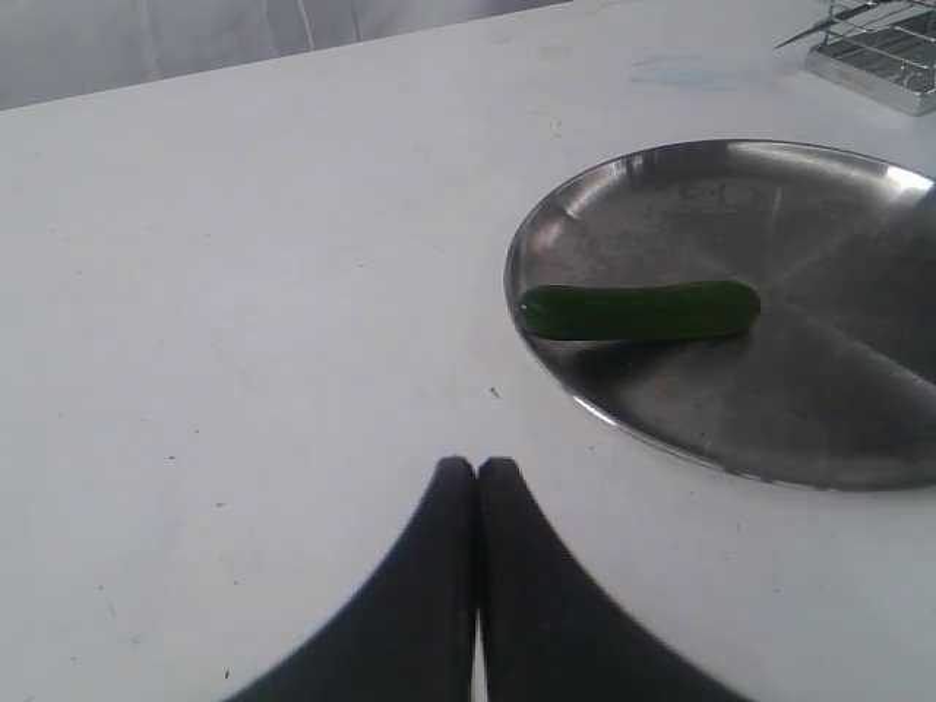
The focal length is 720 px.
the plate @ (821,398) lateral side relative to the gripper: right
the plate along-axis offset from the fingertips (cm): 16.5
